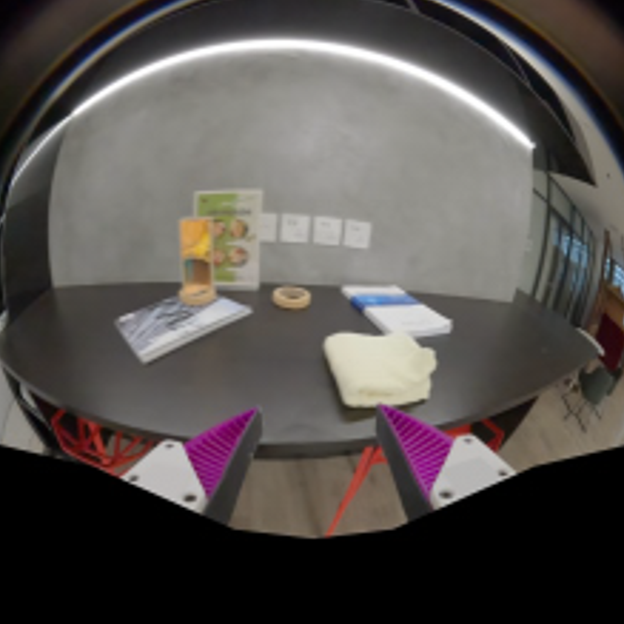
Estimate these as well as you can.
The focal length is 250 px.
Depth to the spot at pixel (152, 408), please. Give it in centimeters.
about 30.1 centimeters
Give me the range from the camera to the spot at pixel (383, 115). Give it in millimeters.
about 628 millimeters
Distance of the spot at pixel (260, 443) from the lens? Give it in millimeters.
about 289 millimeters
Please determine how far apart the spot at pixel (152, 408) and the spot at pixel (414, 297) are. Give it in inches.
about 33.8 inches
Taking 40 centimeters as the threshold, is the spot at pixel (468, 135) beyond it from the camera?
yes
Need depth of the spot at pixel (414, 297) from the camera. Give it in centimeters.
about 86.0 centimeters
